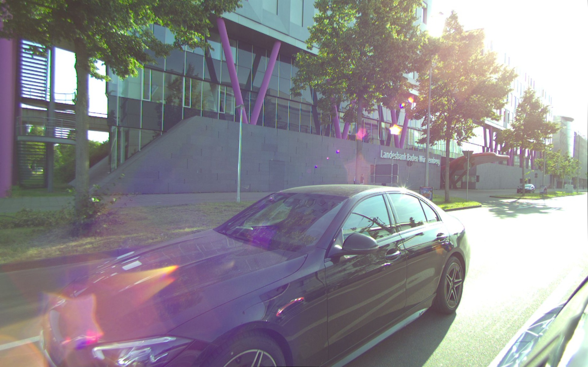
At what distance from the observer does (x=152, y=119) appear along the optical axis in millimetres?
20423

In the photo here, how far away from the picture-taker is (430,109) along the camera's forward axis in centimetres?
1999

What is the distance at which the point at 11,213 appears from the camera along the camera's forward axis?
32.1 feet

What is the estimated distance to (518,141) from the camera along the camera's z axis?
3330 centimetres

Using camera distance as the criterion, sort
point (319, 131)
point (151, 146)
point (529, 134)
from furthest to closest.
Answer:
point (529, 134)
point (319, 131)
point (151, 146)

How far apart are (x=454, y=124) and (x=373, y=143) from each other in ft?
41.2

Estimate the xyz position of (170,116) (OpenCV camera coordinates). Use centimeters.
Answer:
(-829, -423, 2102)

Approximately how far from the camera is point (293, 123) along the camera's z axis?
2785 cm

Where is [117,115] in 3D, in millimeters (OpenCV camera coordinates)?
(-10821, -3905, 19074)

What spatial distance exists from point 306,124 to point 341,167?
16.8ft

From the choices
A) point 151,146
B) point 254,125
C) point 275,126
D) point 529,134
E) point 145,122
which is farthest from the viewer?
point 529,134

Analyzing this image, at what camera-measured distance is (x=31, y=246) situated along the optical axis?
19.7 ft

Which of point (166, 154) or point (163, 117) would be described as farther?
point (163, 117)

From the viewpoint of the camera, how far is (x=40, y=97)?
23.8m

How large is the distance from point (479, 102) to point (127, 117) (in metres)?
21.2

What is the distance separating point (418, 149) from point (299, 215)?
127 ft

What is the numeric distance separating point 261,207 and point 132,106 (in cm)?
1955

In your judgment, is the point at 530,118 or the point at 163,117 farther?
the point at 530,118

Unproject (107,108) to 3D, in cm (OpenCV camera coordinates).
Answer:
(-1130, -424, 1882)

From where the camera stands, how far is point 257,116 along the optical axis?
83.4ft

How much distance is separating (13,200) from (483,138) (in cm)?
6477

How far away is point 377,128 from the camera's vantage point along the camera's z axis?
3531 cm

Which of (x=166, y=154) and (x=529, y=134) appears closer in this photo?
(x=166, y=154)
